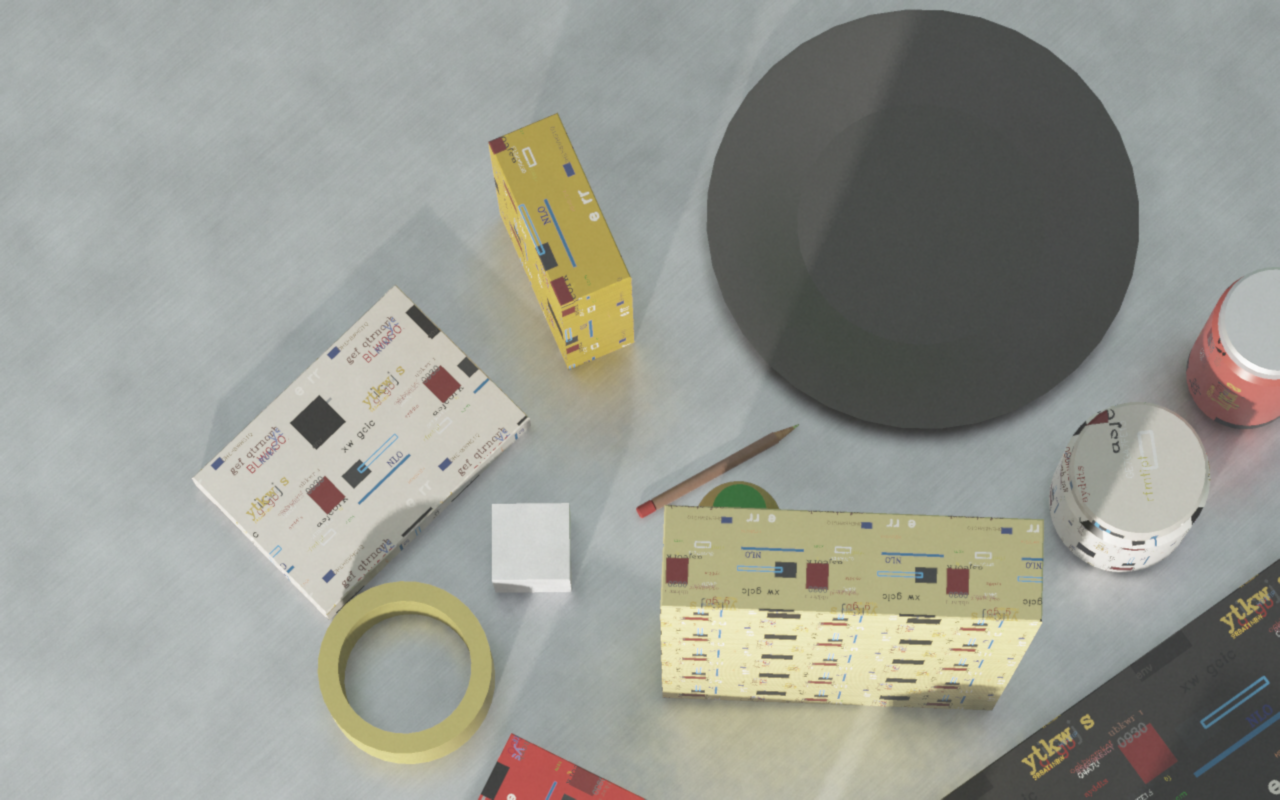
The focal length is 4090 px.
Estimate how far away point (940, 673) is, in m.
2.230
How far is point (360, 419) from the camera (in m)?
2.381
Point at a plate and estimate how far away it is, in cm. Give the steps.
Pixel: (923, 219)
Edge pixels: (707, 219), (1138, 219)
Span in the image = 1138 - 707 = 431 px
Real span ~ 25.4 cm
Depth = focal length * real span / span in the image = 4090 * 25.4 / 431 = 241.0 cm
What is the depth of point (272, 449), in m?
2.377
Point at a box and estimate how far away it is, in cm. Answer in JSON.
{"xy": [563, 241], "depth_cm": 225.9}
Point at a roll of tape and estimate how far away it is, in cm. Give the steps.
Pixel: (380, 610)
Edge pixels: (377, 586), (435, 759)
Span in the image = sqrt((435 - 377)**2 + (759 - 586)**2) = 182 px
Real span ~ 10.4 cm
Depth = focal length * real span / span in the image = 4090 * 10.4 / 182 = 233.7 cm
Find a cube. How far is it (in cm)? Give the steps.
Pixel: (531, 547)
Edge pixels: (531, 504), (531, 591)
Span in the image = 591 - 504 = 87 px
Real span ~ 5.0 cm
Depth = focal length * real span / span in the image = 4090 * 5.0 / 87 = 235.1 cm
